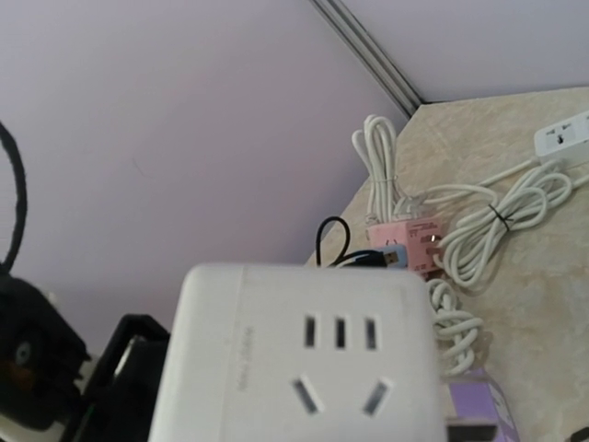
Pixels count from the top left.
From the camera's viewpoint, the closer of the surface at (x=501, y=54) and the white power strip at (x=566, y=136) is the white power strip at (x=566, y=136).
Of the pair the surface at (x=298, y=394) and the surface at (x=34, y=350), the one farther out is the surface at (x=34, y=350).
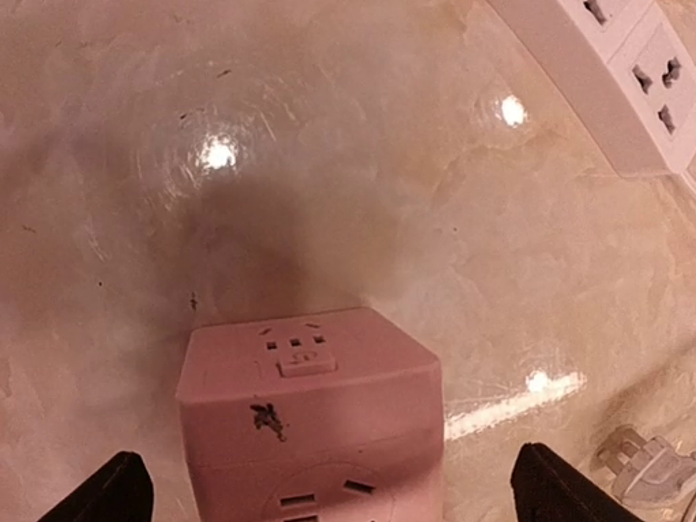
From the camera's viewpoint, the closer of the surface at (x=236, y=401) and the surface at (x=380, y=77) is the surface at (x=236, y=401).
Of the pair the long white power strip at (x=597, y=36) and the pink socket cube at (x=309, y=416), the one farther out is the long white power strip.
